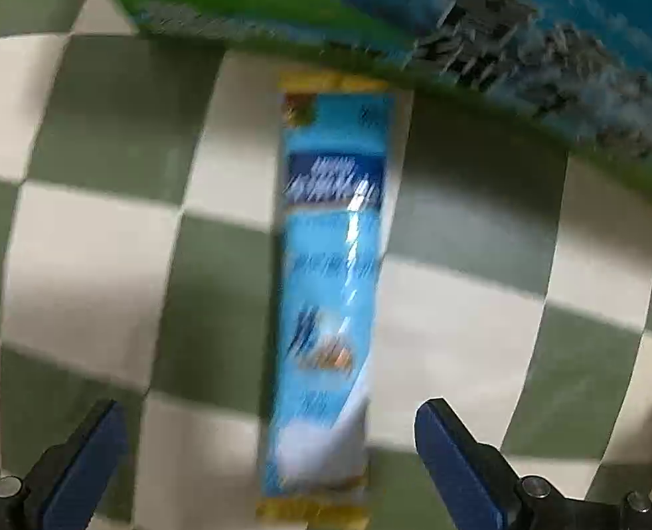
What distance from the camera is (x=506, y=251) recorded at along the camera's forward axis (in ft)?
0.50

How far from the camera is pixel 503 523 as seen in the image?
63 millimetres

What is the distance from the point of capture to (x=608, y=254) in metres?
0.16

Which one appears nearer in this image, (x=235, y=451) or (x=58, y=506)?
(x=58, y=506)

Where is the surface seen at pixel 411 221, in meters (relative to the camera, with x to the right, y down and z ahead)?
(0.032, -0.016, 0.149)

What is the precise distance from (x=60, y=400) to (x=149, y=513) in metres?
0.06

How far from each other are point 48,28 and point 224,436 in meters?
0.20

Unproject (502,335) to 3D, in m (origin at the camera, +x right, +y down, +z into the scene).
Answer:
(0.072, 0.027, 0.153)

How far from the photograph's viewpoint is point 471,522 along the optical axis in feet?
0.24

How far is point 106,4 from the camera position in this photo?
13.7 centimetres

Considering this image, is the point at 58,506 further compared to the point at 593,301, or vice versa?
the point at 593,301

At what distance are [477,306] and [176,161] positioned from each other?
126 millimetres

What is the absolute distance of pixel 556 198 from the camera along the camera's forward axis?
0.510 feet

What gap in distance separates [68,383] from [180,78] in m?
0.13

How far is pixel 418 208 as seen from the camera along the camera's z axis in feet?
0.49

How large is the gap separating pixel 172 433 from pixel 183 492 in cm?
2.8

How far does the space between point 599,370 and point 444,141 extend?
12.8cm

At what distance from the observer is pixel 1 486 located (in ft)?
0.18

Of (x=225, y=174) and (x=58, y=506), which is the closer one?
(x=58, y=506)

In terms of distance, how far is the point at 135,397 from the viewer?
5.45 inches

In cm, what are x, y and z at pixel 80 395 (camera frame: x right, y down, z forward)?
(-9.7, 5.2, 13.6)
